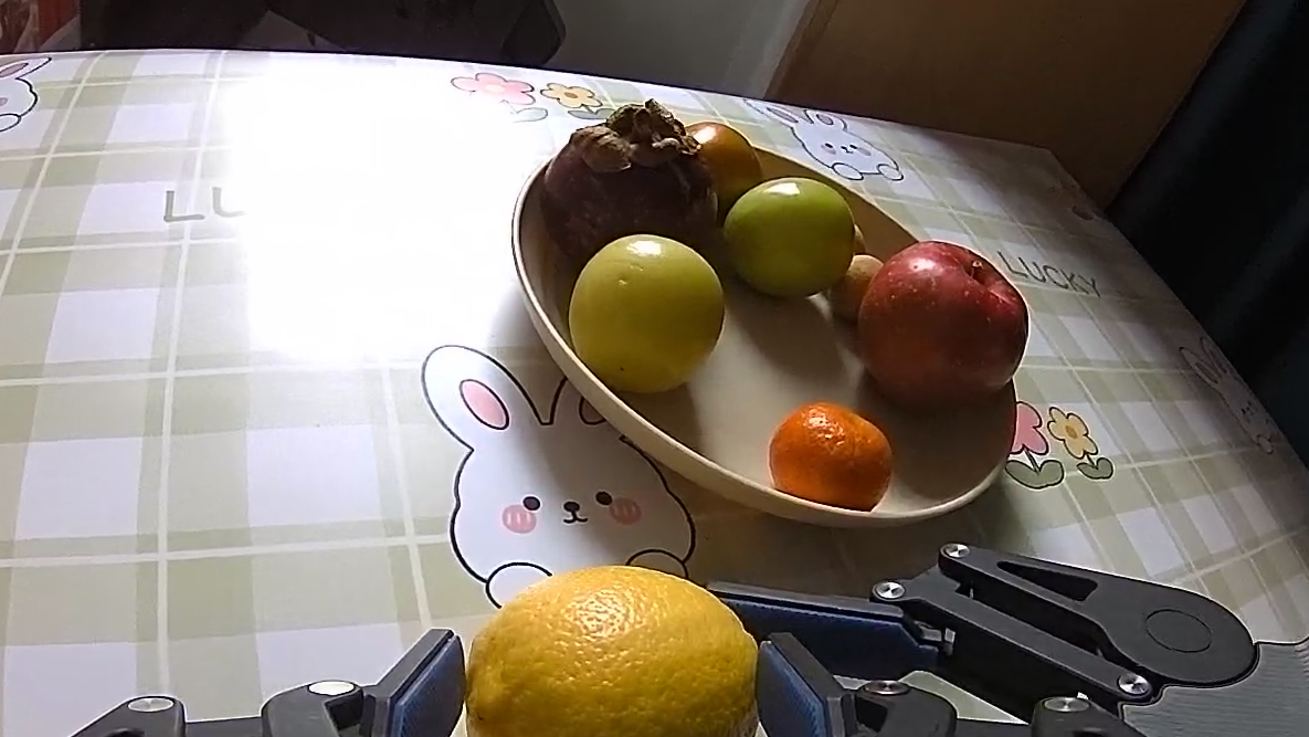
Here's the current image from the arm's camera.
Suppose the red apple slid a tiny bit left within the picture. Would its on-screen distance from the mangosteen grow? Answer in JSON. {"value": "no"}
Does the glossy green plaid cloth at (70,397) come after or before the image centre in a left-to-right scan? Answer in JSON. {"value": "before"}
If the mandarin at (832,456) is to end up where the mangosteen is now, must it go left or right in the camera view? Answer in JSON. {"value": "left"}
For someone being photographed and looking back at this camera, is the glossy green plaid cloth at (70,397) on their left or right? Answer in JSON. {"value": "right"}
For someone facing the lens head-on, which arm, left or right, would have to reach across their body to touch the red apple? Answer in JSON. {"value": "right"}
